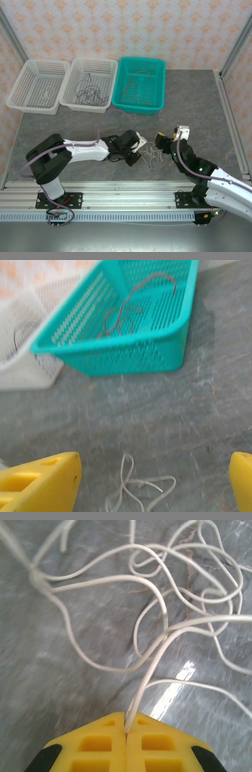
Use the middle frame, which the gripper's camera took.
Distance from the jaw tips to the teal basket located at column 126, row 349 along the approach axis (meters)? 0.205 m
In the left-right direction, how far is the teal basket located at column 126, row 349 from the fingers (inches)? Left by 1.5 in
